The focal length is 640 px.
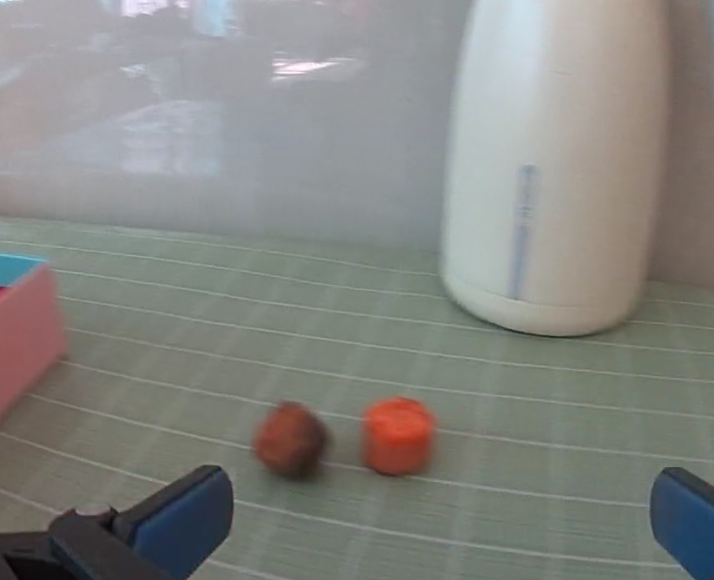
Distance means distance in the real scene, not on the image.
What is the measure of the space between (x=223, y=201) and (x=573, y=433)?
1.224 ft

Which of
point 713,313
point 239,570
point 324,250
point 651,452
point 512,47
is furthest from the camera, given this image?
point 324,250

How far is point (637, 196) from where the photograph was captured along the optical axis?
0.336 meters

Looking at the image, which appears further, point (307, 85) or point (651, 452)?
point (307, 85)

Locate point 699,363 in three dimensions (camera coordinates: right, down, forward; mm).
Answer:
(197, 42, 336)

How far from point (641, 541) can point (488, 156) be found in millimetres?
217

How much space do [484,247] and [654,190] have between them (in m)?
0.107

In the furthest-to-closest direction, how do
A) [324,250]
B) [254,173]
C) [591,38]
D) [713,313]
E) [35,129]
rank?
[35,129]
[254,173]
[324,250]
[713,313]
[591,38]

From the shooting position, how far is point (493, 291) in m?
0.368

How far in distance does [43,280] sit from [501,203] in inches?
10.08

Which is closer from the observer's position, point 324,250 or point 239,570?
point 239,570

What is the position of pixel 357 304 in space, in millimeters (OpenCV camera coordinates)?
(0, 9, 411)

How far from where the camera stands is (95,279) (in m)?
0.447

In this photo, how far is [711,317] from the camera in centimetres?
38.7

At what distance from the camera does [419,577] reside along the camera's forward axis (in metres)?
0.217

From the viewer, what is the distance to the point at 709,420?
289 mm

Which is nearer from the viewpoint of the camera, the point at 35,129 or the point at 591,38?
the point at 591,38

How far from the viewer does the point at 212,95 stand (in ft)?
1.702

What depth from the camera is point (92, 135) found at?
22.38 inches

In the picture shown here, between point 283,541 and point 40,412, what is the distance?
0.158m

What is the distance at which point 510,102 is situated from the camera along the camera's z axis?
1.085 ft

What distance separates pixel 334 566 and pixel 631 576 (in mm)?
111

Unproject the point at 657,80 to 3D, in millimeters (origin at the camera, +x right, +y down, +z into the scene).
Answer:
(160, -117, 313)
